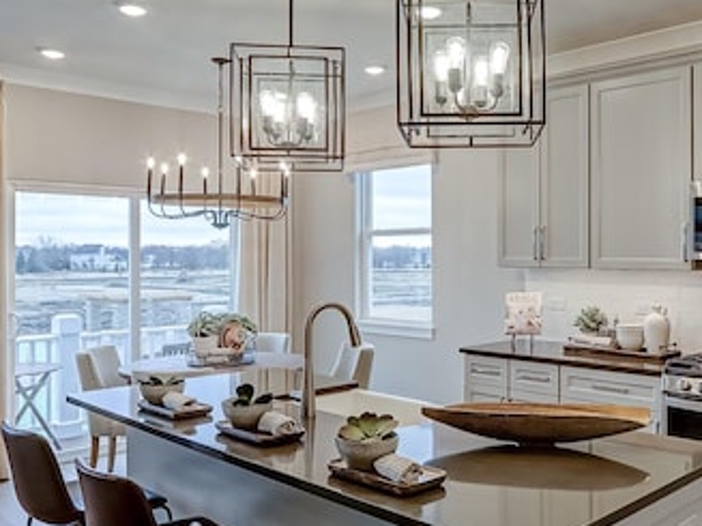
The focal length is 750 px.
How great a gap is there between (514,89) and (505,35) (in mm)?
155

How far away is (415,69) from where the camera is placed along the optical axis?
86.0 inches

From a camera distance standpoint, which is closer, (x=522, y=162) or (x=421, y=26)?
(x=421, y=26)

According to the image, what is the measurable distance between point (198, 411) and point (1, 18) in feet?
9.33

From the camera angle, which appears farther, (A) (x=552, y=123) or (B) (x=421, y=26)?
(A) (x=552, y=123)

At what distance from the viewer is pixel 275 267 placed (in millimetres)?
6871

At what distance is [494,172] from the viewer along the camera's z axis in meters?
5.13

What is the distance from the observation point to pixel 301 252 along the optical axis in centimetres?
702

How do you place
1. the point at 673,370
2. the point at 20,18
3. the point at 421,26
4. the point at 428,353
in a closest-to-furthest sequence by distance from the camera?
1. the point at 421,26
2. the point at 673,370
3. the point at 20,18
4. the point at 428,353

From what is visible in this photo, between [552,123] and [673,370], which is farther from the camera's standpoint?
[552,123]

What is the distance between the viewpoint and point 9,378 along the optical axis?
5581 millimetres

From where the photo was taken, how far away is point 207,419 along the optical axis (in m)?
2.71

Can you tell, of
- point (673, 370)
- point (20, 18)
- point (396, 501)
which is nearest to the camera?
point (396, 501)

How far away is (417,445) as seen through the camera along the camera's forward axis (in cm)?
227

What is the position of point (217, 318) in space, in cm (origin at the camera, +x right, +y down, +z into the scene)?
(-84, 37, 509)

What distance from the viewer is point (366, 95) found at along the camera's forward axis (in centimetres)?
603

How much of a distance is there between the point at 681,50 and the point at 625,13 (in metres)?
0.39

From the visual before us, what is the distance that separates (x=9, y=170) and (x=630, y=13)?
171 inches

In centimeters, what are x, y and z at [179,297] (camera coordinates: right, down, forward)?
(-140, 29, 658)

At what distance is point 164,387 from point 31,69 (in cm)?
362

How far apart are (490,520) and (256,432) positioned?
99 centimetres

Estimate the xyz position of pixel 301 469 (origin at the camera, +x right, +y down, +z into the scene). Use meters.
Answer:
(-0.12, 0.55, 2.04)

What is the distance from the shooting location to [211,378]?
3594 millimetres
